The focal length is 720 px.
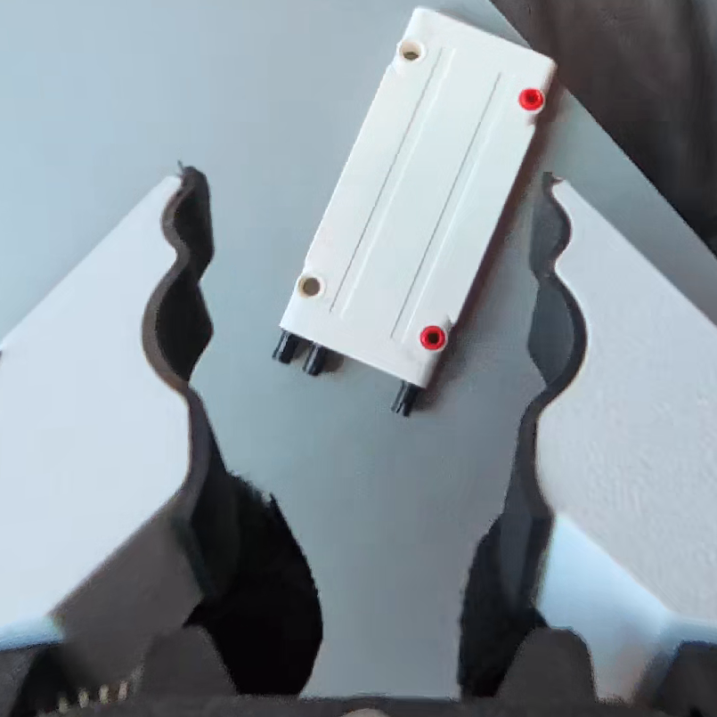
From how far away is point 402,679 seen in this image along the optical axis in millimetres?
186

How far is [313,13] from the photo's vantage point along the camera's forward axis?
0.178 metres

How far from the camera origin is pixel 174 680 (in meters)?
0.062

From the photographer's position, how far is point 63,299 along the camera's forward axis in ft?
0.333

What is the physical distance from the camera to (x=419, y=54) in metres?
0.173

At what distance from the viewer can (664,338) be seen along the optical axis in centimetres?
9.3

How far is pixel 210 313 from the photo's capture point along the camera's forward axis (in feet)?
0.324
